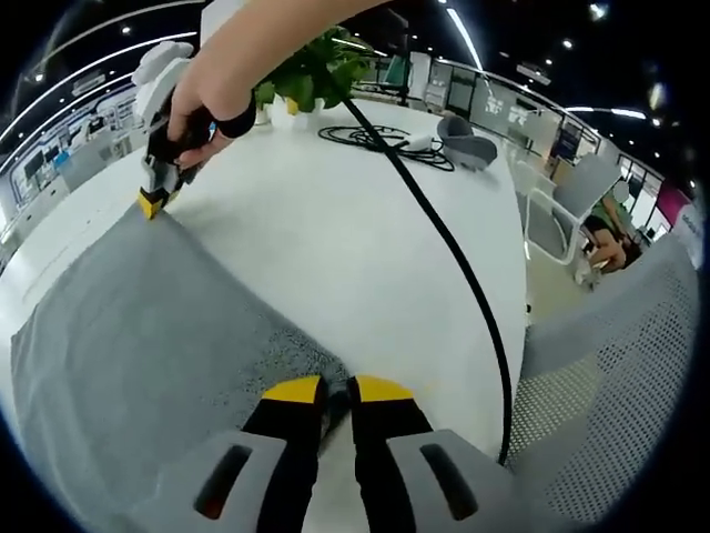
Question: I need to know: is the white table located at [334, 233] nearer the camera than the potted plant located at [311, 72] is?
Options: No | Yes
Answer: Yes

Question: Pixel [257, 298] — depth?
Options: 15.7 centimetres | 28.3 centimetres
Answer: 15.7 centimetres

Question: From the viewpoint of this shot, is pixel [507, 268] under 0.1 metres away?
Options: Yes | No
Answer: No

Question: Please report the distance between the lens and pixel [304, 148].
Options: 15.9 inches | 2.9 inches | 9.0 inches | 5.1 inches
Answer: 15.9 inches

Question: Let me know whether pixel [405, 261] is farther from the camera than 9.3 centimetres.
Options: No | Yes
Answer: Yes

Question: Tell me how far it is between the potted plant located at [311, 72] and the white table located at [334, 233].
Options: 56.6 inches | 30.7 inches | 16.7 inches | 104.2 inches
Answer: 16.7 inches

